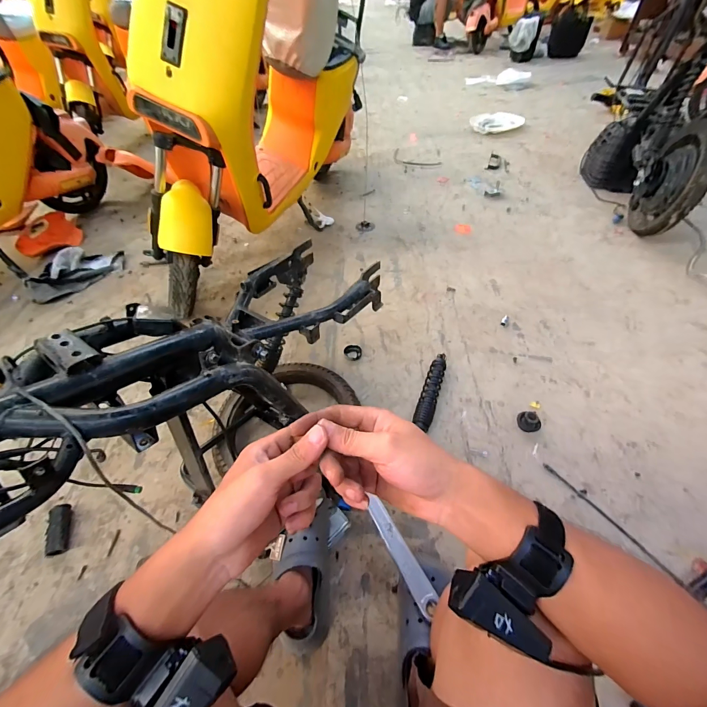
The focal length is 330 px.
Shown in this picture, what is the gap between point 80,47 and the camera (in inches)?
69.37

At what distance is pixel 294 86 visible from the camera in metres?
1.184

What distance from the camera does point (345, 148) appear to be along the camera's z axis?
5.307 feet

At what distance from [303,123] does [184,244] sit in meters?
0.721

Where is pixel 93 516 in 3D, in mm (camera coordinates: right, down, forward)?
(-564, 355, 727)

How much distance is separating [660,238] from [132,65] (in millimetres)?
1830

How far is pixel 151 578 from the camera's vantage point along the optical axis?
0.226 meters

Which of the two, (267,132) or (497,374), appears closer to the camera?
(497,374)

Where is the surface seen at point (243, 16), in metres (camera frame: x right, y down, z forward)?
(-0.230, -0.709, 0.704)

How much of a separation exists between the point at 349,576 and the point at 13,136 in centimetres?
177.7

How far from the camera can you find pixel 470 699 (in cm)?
29.0

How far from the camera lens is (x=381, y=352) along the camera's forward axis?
102.2 centimetres

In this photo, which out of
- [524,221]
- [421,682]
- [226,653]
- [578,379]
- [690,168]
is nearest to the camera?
[226,653]

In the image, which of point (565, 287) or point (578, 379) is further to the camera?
point (565, 287)

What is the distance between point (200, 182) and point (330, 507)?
1.010 meters

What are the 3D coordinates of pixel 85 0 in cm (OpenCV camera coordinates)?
(-133.8, -175.9, 167.1)

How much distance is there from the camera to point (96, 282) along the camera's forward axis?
48.29 inches

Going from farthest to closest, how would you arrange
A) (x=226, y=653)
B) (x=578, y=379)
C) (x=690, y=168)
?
(x=690, y=168) → (x=578, y=379) → (x=226, y=653)

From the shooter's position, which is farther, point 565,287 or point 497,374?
point 565,287

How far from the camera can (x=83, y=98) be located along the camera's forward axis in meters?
1.854

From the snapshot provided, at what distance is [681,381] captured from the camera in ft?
3.065

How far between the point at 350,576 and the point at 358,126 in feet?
8.789

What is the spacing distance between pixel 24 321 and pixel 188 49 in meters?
0.988
